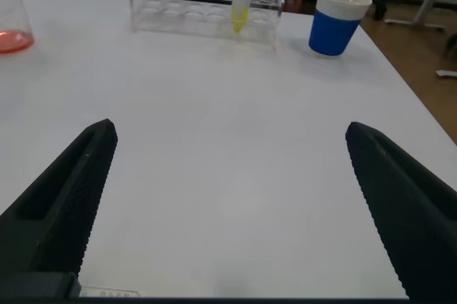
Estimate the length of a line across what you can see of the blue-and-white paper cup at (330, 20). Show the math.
Physical size ≈ 6.5 cm
Endpoints: (313, 17), (356, 25)
Size in pixels = √((356 - 313)² + (25 - 17)²) = 44 px
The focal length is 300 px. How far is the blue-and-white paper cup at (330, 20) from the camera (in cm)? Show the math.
Distance = focal length × physical size / size in pixels = 300 × 6.5 / 44 = 44.3 cm
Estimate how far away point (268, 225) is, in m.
0.255
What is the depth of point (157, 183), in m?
0.277
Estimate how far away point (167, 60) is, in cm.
44.0
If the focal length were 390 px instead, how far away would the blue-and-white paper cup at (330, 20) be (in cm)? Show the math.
Distance = focal length × physical size / size in pixels = 390 × 6.5 / 44 = 57.6 cm
